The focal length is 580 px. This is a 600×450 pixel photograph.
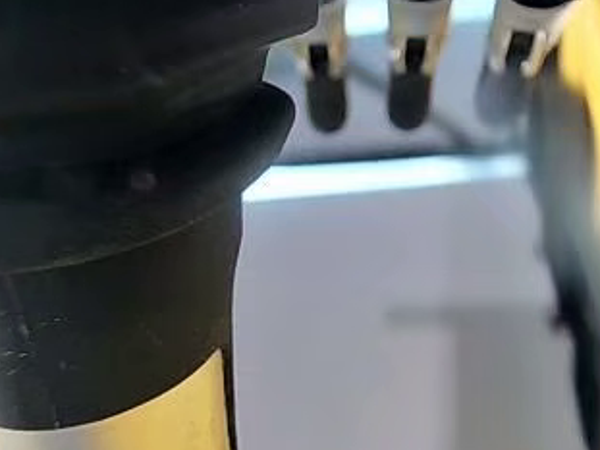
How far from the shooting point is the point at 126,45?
0.158ft

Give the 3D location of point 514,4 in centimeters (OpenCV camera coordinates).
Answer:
(5.1, -5.2, 13.3)

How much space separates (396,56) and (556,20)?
0.154 ft

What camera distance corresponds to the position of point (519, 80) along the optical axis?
166 millimetres

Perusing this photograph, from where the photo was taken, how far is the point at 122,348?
66 millimetres

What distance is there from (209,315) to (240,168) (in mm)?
21

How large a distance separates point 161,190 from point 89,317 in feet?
0.055

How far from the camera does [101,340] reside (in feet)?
0.210

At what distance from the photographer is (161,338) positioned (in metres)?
0.067

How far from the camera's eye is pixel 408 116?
183mm

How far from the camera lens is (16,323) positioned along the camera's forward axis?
61 millimetres

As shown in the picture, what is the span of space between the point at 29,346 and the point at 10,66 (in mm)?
30

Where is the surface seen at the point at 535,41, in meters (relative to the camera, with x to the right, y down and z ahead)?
(0.062, -0.048, 0.147)

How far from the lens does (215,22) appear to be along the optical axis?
0.173 feet

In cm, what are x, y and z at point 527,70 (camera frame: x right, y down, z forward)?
(6.6, -4.4, 16.1)

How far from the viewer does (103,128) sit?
0.052 m

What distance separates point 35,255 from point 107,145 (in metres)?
0.011
